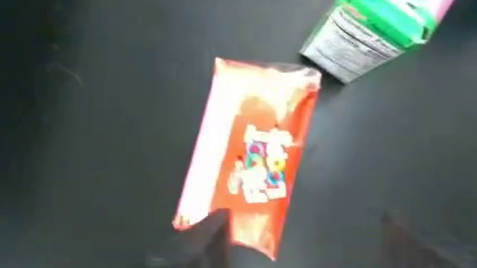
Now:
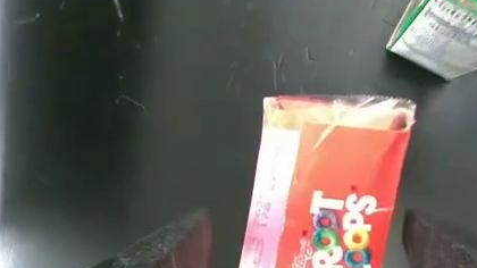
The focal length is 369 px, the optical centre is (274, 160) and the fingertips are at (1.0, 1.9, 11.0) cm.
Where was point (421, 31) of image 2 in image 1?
[327, 36]
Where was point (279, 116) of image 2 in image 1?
[227, 72]
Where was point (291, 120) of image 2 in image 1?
[236, 76]
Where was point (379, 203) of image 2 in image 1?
[294, 139]
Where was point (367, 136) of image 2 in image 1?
[289, 90]
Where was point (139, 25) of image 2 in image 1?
out of view
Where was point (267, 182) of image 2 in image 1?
[215, 116]
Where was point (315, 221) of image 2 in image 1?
[248, 148]
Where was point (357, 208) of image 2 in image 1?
[278, 140]
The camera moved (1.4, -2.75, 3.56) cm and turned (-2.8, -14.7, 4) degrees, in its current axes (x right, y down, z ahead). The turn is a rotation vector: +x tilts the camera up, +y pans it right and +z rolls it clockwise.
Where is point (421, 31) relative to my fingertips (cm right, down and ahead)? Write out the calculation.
Same point in image 1: (327, 36)
Lens distortion: small
Corrected for the turn = (327, 36) rotated by (2.8, 14.7, -4) degrees = (421, -2)
Shift in y = -2 - 31 = -33 px
Pixels from centre = -2 - 160 = -162 px
Depth = (focal length × move down - pixels from centre × move ahead) / shift = (369 × (-2.75) - (-162) × 3.56) / (-33) = (-1014.75 - (-576.72)) / (-33) = -438.03 / (-33) = 13.3 cm
Right of the camera = (x - centre x) × depth / focal length = (421 - 274) × 13.3 / 369 = 5.3 cm
Down from the camera = (y - centre y) × depth / focal length = (31 - 160) × 13.3 / 369 = -4.6 cm
Offset = (right, down, depth) - fingertips = (5.3, -4.6, 13.3) - (1.0, 1.9, 11.0) = (4.3, -6.5, 2.3) cm
If I closed now, would that point be between the fingertips? no
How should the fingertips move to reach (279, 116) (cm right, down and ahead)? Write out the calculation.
Same point in image 1: (227, 72)
Lens distortion: small
Corrected for the turn = (227, 72) rotated by (2.8, 14.7, -4) degrees = (315, 53)
Shift in y = 53 - 116 = -63 px
Pixels from centre = 53 - 160 = -107 px
Depth = (focal length × move down - pixels from centre × move ahead) / shift = (369 × (-2.75) - (-107) × 3.56) / (-63) = (-1014.75 - (-380.92)) / (-63) = -633.83 / (-63) = 10.1 cm
Right of the camera = (x - centre x) × depth / focal length = (279 - 274) × 10.1 / 369 = 0.1 cm
Down from the camera = (y - centre y) × depth / focal length = (116 - 160) × 10.1 / 369 = -1.2 cm
Offset = (right, down, depth) - fingertips = (0.1, -1.2, 10.1) - (1.0, 1.9, 11.0) = (-0.9, -3.1, -0.9) cm
If I closed now, would that point be between the fingertips? no
